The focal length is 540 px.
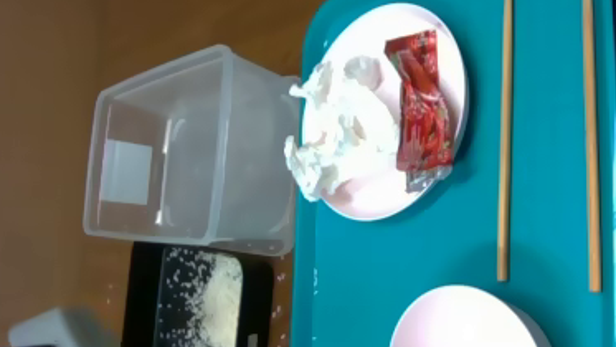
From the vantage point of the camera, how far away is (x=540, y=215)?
35.1cm

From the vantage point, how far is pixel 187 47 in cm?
79.2

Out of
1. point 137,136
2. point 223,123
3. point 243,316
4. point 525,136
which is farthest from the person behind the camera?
point 137,136

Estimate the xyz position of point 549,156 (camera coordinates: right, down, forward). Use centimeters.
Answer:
(16.5, -1.2, 35.2)

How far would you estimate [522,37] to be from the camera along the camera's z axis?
38.2 centimetres

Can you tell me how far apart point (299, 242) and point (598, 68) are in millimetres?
306

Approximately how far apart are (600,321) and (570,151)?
0.11 metres

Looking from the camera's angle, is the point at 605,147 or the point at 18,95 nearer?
the point at 605,147

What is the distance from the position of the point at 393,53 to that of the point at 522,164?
147mm

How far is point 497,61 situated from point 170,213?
1.657 feet

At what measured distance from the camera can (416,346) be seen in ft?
1.22

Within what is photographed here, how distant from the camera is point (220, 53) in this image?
0.50m

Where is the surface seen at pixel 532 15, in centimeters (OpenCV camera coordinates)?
(16.2, -11.4, 37.9)

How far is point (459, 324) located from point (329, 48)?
287mm

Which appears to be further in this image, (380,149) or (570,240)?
(380,149)

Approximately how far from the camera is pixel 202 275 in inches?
26.41

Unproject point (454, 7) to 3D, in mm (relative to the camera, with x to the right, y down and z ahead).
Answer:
(120, -134, 433)

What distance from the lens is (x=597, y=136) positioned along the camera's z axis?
0.33m

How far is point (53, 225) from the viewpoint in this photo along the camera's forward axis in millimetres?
999

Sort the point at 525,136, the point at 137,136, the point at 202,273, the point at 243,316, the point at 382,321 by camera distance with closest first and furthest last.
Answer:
1. the point at 525,136
2. the point at 382,321
3. the point at 243,316
4. the point at 202,273
5. the point at 137,136

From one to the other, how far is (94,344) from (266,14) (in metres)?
0.40

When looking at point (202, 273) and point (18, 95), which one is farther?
point (18, 95)

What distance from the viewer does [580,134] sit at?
0.34m
